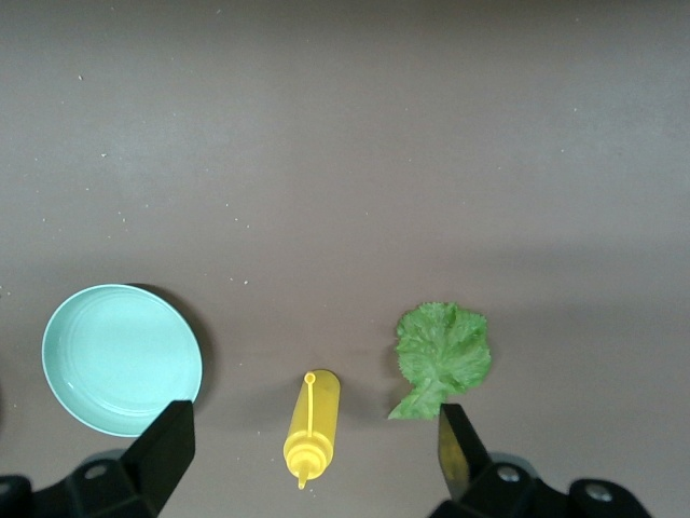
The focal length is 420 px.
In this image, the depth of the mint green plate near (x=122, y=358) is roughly 52.7 centimeters.
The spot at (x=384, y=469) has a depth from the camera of 54.8 centimeters.
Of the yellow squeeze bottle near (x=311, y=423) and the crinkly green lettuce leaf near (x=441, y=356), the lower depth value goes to the yellow squeeze bottle.
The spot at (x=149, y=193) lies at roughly 49.6 centimeters from the camera.
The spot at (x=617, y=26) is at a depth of 44.9 centimeters.
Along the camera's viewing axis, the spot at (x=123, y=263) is 51.1 centimeters out.
